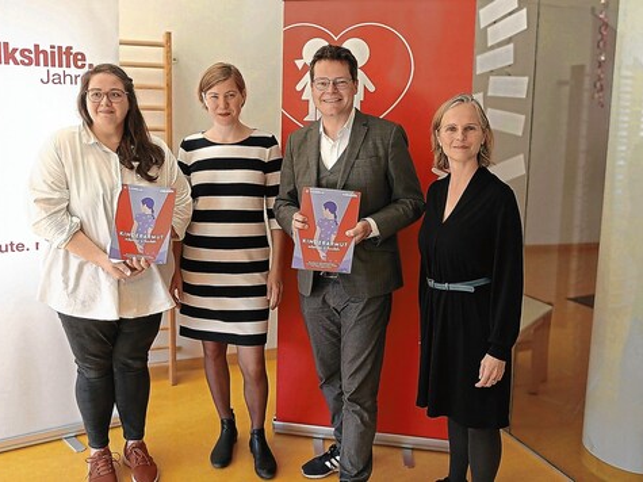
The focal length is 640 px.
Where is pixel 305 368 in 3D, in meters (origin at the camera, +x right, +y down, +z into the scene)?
(-0.08, 0.63, 3.19)

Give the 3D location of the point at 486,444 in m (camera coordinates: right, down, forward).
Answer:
(0.58, 0.72, 2.27)

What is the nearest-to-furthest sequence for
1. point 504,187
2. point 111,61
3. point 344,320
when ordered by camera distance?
point 504,187 < point 344,320 < point 111,61

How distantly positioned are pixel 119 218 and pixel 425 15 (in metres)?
1.55

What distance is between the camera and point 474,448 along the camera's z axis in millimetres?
2290

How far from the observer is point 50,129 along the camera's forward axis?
295 cm

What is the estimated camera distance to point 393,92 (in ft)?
9.42

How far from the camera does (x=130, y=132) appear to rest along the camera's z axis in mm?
2522

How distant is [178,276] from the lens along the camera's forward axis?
283cm

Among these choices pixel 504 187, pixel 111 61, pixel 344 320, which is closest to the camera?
pixel 504 187

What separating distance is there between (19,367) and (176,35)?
2017 mm

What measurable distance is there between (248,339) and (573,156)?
1819 mm

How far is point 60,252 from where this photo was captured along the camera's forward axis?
2470mm

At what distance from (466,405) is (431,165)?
1135mm

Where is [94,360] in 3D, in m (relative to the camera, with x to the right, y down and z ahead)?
(-0.92, 0.48, 2.61)

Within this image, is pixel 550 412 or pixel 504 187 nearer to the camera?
pixel 504 187

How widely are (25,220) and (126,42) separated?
1.19m

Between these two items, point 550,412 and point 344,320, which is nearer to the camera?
point 344,320

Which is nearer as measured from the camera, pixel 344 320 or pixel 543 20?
pixel 344 320

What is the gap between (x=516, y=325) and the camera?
6.90 ft

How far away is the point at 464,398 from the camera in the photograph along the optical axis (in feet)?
7.28

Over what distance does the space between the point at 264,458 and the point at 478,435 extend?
1079 mm

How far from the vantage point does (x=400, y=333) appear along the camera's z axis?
120 inches
